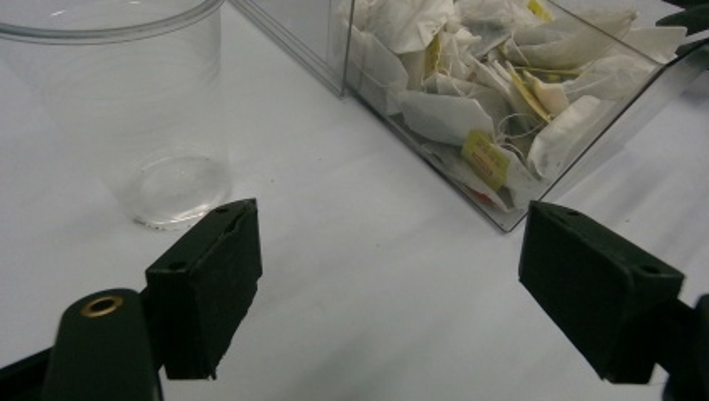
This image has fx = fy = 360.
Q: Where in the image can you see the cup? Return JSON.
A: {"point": [132, 107]}
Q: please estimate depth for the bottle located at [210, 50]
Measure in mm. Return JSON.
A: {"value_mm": null}
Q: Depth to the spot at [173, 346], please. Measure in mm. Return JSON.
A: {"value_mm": 68}
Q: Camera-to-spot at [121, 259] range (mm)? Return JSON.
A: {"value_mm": 152}
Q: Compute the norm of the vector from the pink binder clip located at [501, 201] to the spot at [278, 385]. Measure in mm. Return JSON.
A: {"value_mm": null}
